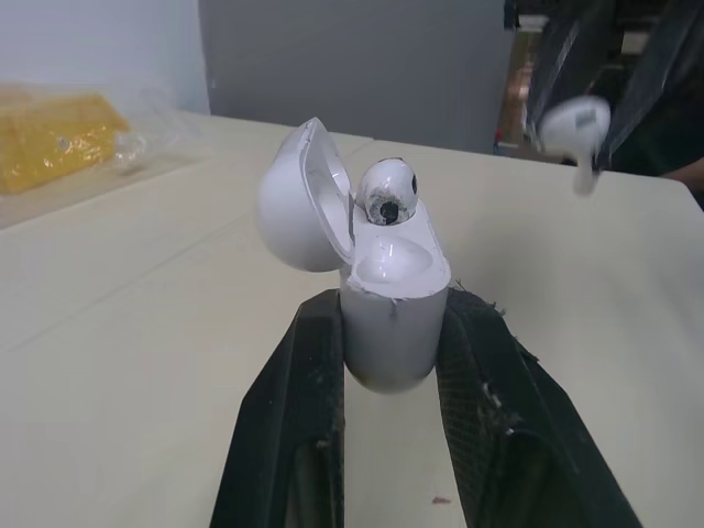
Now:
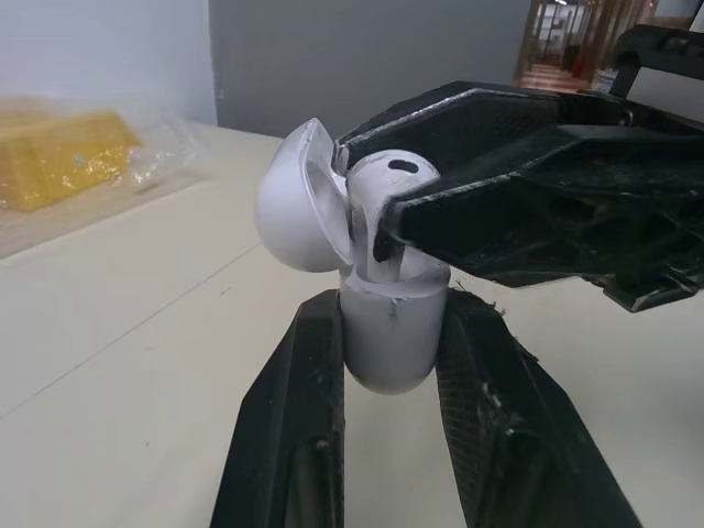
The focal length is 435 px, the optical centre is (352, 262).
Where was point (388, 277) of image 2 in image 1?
moved
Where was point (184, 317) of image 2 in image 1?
[157, 289]
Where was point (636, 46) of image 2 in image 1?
moved
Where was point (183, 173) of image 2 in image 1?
[169, 156]
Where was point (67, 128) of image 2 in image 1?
[49, 108]
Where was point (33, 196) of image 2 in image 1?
[14, 176]
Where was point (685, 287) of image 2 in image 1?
moved
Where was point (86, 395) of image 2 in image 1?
[50, 361]
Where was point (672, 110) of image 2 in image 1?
out of view
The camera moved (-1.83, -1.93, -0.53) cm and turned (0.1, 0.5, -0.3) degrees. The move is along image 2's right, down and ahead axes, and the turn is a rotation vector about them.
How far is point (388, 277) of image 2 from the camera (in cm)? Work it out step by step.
Match in image 1: it moved, so can't triangulate
Depth ≈ 7.4 cm
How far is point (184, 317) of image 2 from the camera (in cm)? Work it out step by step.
Match in image 1: (157, 289)
Lens distortion: small
Corrected for the turn = (157, 289) rotated by (-0.1, -0.5, 0.3) degrees = (152, 289)
Parallax in x = 152 − 184 = -32 px
Pixels from centre = 152 − 352 = -200 px
Depth = (focal length × move right − pixels from centre × move ahead) / parallax = (435 × (-1.83) − (-200) × (-0.53)) / (-32) = (-796.05 − 106) / (-32) = -902.05 / (-32) = 28.2 cm
